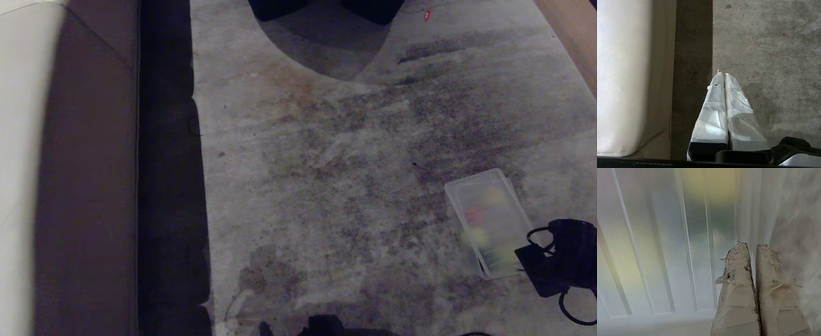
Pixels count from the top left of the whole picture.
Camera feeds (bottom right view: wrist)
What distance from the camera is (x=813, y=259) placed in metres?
0.271

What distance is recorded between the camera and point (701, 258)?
0.245 metres

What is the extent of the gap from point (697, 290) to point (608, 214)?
0.130 m

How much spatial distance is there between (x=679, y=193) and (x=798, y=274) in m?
0.195

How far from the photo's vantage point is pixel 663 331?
0.910 feet

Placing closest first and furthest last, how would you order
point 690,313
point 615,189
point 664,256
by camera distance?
point 615,189 < point 664,256 < point 690,313

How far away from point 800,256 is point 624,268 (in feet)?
0.730

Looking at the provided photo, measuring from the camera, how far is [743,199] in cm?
21.4

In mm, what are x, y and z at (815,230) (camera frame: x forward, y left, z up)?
(252, -138, 28)

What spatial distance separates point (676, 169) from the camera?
0.199 meters

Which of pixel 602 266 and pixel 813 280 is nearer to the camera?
pixel 602 266

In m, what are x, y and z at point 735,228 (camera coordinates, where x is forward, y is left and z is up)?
(0.229, -0.029, 0.026)

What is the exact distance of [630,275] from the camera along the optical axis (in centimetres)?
25.2

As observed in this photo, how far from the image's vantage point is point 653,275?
0.253m

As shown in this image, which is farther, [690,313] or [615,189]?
[690,313]

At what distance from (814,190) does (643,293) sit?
9.53 inches

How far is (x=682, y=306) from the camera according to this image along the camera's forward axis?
27.6cm
